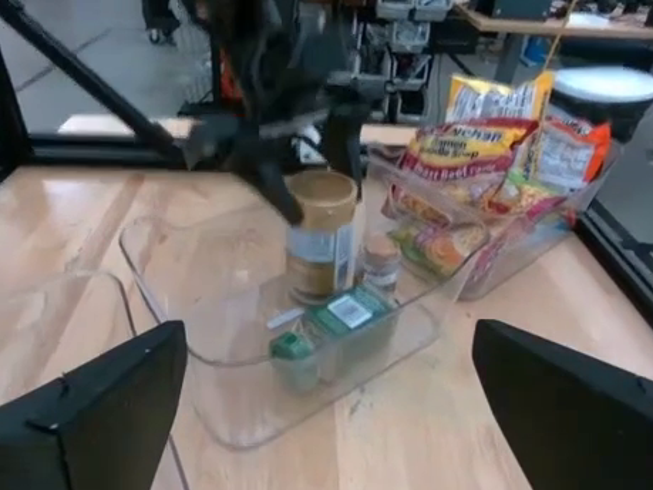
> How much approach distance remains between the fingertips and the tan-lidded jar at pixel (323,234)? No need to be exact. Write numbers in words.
Twenty-five centimetres.
